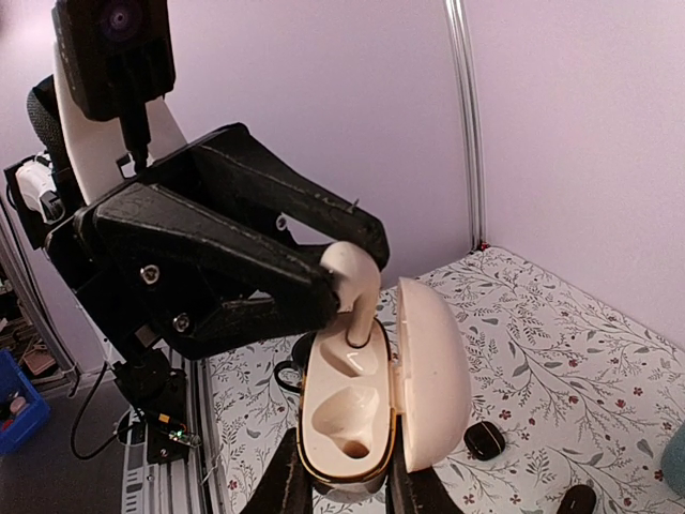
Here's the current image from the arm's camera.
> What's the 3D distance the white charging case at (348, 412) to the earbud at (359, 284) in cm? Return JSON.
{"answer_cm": 3.0}
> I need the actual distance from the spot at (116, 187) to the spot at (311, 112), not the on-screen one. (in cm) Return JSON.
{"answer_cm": 59.1}
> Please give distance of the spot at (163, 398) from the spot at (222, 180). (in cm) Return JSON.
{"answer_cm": 50.4}
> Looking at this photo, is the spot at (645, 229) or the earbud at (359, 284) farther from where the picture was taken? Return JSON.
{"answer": "spot at (645, 229)"}
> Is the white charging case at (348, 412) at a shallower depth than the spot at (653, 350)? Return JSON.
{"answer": true}
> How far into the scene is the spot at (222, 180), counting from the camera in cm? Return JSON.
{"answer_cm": 12.2}
